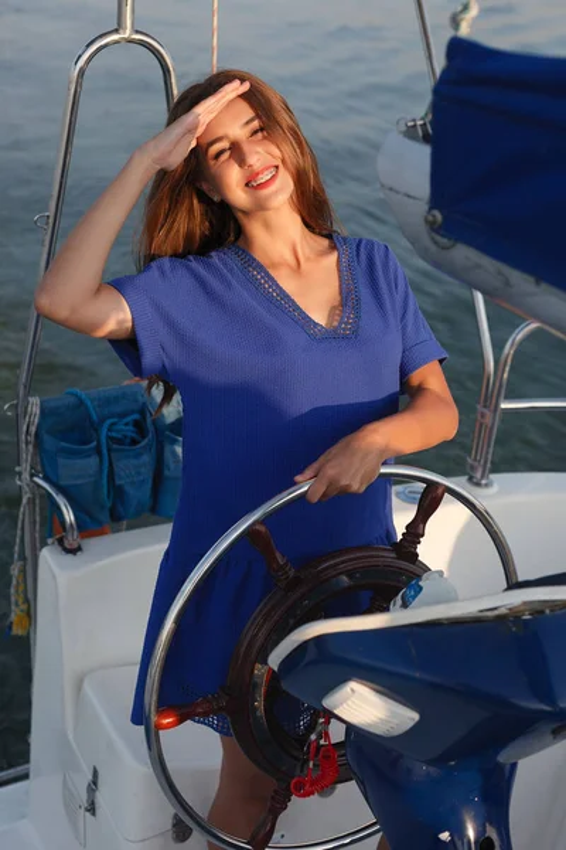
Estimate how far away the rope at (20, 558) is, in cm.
382.3
